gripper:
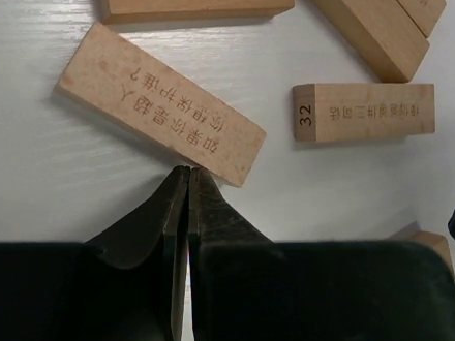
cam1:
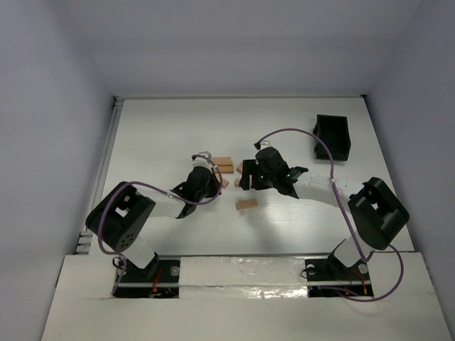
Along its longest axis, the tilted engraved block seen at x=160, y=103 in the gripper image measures 7.4 centimeters.
